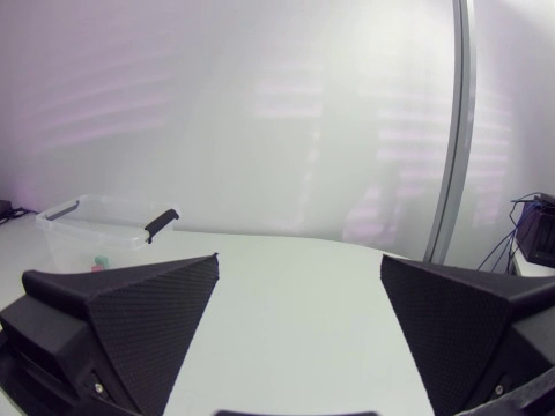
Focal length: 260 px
Input: What's the spatial distance between pixel column 237, row 146 and pixel column 490, row 91?
A) 54 cm
B) 77 cm
C) 108 cm
Output: C
Input: Depth reading at pixel column 110, row 95?
A) 35 cm
B) 69 cm
Output: B
Input: Next, the distance between pixel column 326, row 150 and pixel column 110, row 95.
A) 16 cm
B) 75 cm
C) 35 cm
D) 7 cm
Output: B
Input: what is distance of pixel column 154, row 74 to the camera
A) 69 cm
B) 146 cm
C) 655 cm
D) 309 cm
Output: A
Input: Pixel column 326, row 150 nearer to the lens than pixel column 379, row 385?
A) No
B) Yes
Output: A
Input: Say the depth of pixel column 490, row 91.
A) 112 cm
B) 77 cm
Output: B
Input: Let me know the depth of pixel column 237, row 146.
A) 78 cm
B) 167 cm
C) 36 cm
D) 358 cm
Output: A
Input: What's the distance from my viewpoint to pixel column 101, row 255?
A) 65 cm
B) 32 cm
Output: B
